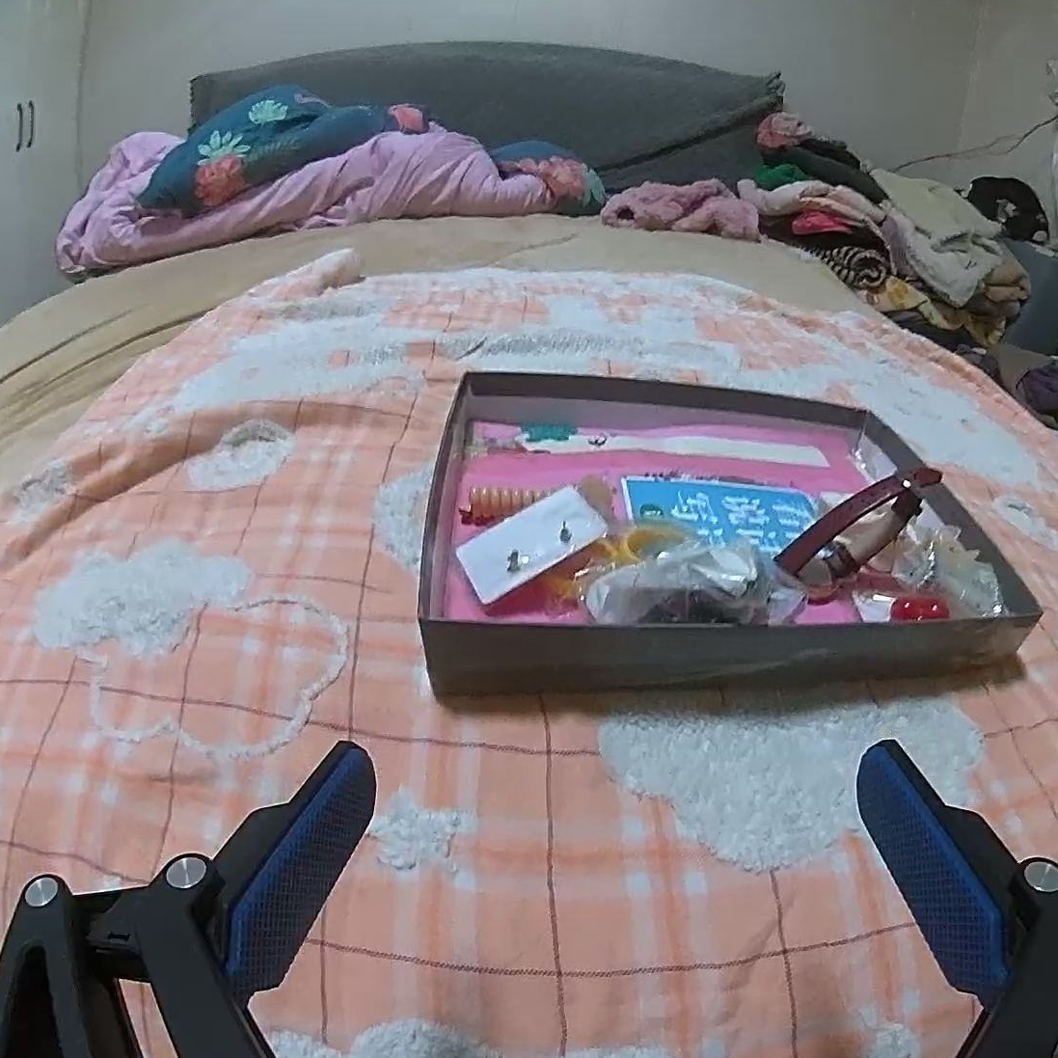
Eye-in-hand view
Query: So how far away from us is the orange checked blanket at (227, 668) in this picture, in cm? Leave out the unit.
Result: 21
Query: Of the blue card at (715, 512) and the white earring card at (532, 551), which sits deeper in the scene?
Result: blue card
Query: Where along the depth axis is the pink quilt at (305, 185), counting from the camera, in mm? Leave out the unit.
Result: 1044
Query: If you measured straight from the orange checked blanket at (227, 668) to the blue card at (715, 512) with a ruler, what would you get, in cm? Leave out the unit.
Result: 26
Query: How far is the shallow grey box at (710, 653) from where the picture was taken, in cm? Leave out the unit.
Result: 22
